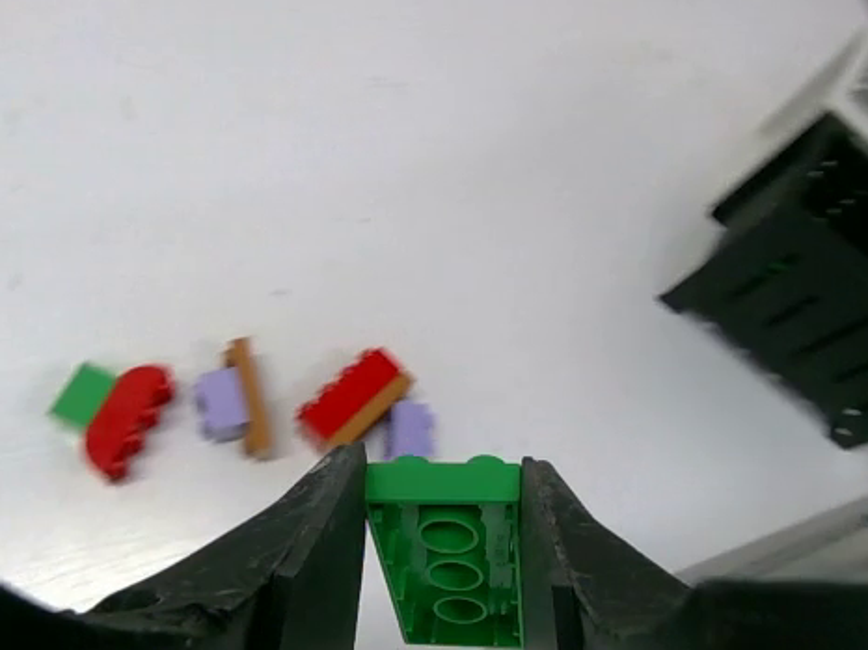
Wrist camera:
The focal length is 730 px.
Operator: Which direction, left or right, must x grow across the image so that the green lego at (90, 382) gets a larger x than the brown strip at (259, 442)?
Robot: left
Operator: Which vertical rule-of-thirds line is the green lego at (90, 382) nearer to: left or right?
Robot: left
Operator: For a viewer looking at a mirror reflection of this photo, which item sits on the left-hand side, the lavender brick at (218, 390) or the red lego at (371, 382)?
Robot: the red lego
